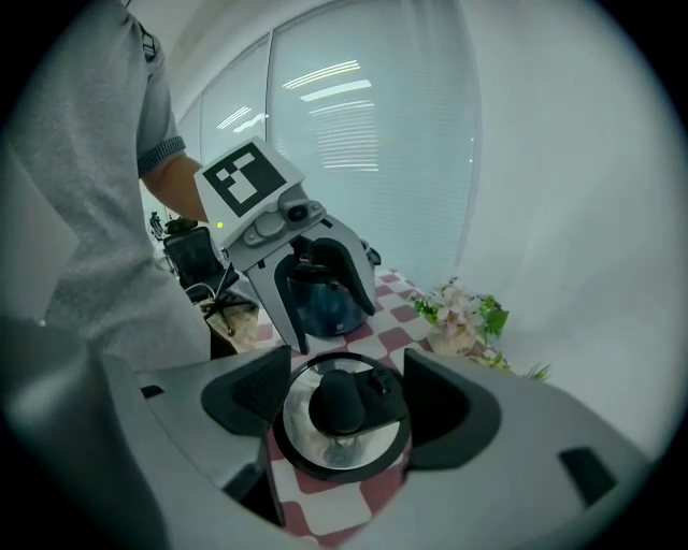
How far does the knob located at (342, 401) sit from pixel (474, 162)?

~811 millimetres.

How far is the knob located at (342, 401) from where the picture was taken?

~191 millimetres.

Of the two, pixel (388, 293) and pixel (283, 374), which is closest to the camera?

Pixel (283, 374).

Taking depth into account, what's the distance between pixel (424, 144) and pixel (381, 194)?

~276 millimetres.

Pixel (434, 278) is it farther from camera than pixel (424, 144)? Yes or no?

Yes.

